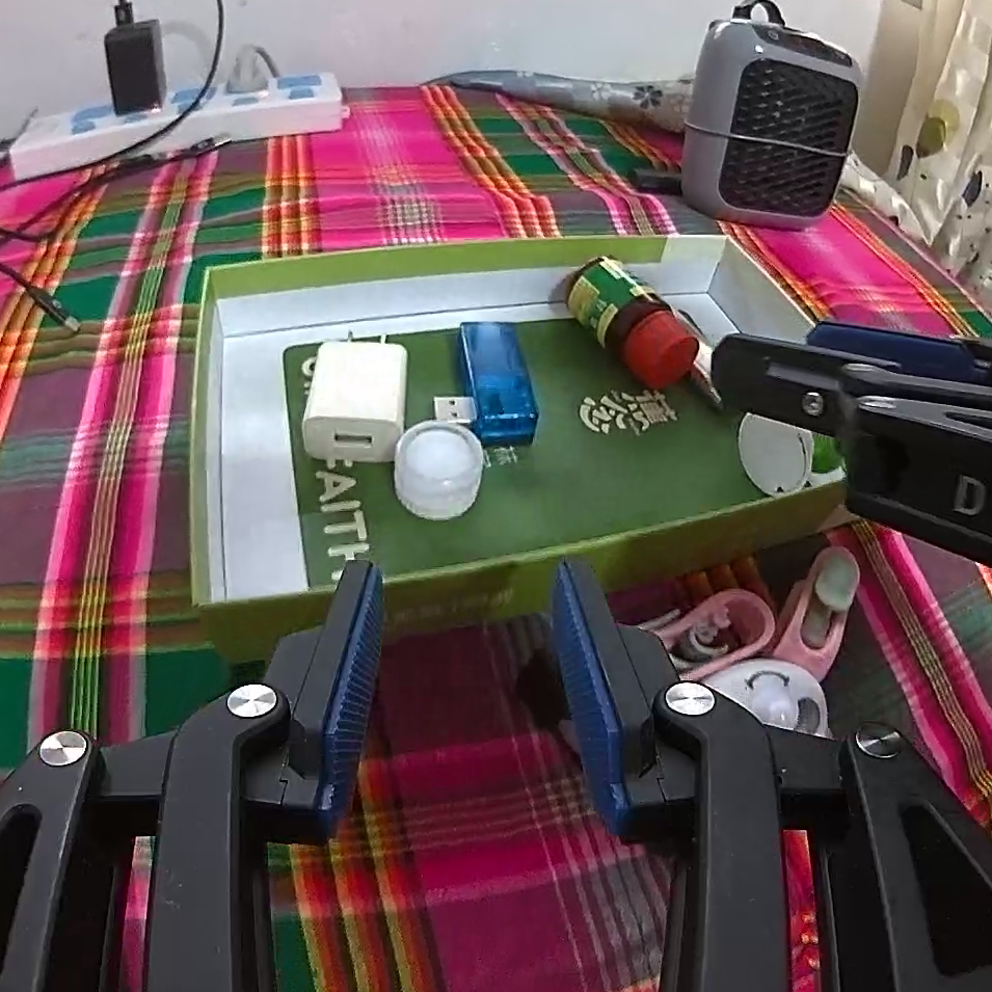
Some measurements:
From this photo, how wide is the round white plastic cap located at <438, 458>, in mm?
27 millimetres.
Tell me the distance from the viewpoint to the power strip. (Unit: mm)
361 millimetres.
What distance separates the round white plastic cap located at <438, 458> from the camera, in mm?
196 millimetres.
